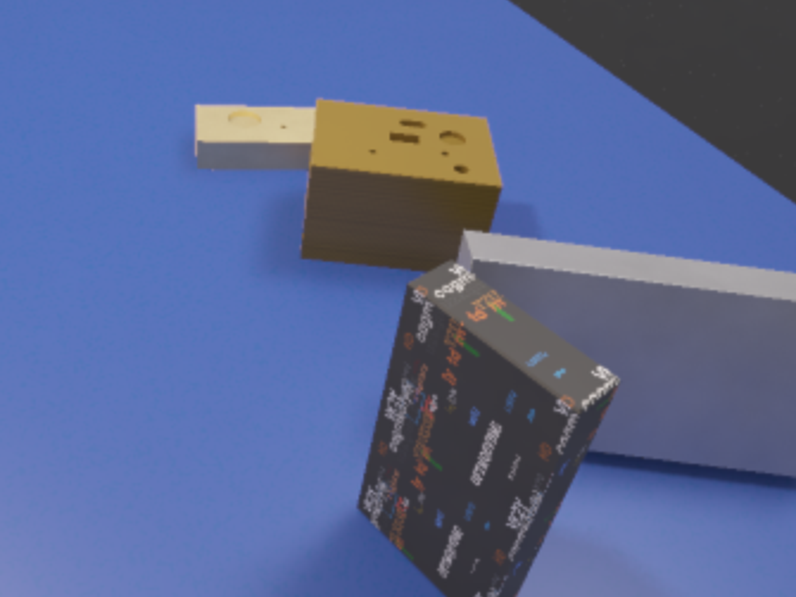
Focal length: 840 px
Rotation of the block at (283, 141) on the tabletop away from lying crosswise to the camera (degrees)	12
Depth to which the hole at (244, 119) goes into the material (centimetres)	0.4
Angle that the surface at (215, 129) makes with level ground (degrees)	2
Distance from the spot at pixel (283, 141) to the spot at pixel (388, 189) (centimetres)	10.8
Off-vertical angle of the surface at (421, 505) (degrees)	0
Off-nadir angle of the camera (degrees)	50
